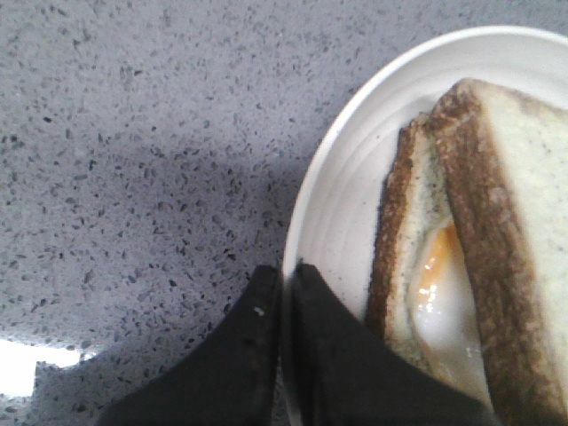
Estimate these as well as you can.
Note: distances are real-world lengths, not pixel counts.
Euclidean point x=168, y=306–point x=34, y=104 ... 0.081m
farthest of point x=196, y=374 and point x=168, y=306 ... point x=168, y=306
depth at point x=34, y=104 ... 0.147m
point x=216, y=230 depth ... 0.152m
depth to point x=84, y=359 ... 0.135m
